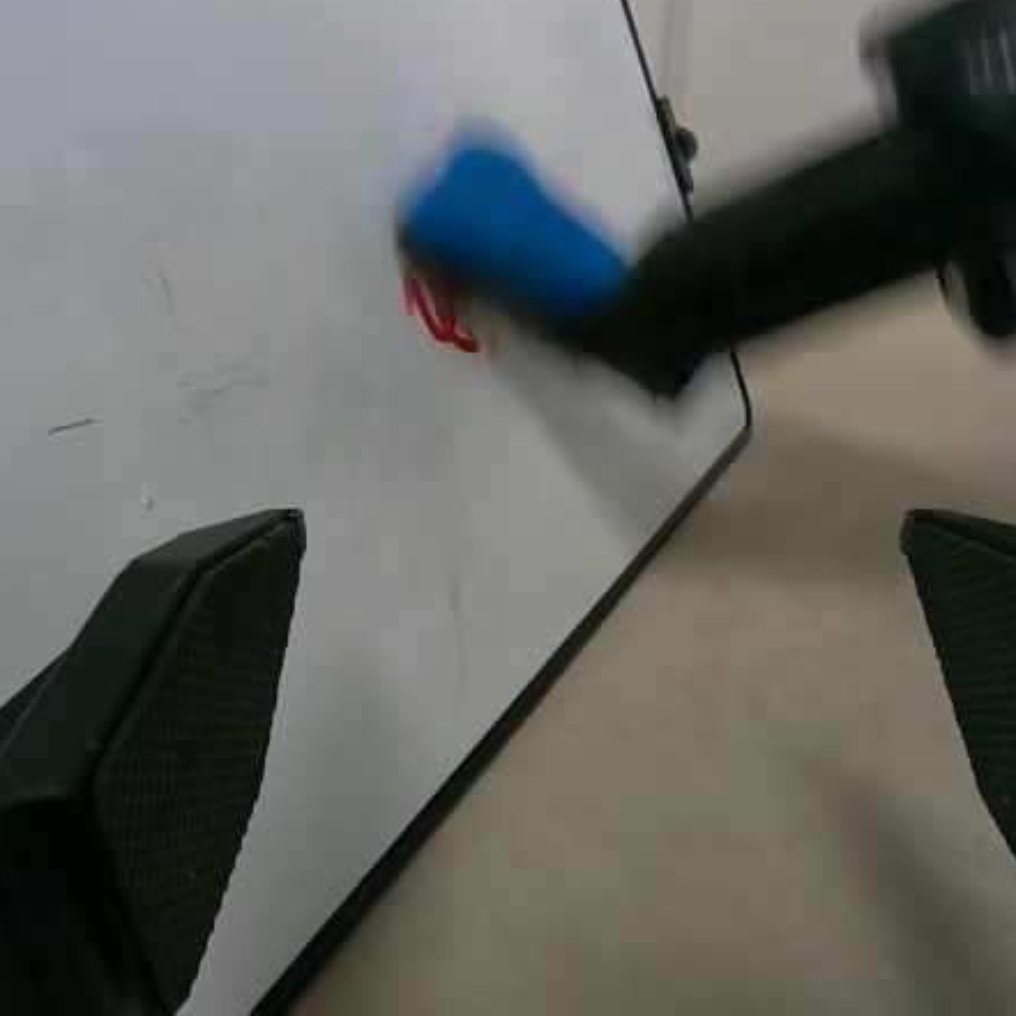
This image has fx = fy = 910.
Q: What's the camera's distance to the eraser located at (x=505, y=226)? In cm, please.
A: 16.9 cm.
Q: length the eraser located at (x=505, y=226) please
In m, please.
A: 0.039 m.
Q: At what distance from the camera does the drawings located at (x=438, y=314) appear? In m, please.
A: 0.179 m.
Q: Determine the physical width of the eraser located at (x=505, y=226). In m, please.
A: 0.023 m.
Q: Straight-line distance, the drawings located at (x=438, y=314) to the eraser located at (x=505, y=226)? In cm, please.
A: 2.2 cm.
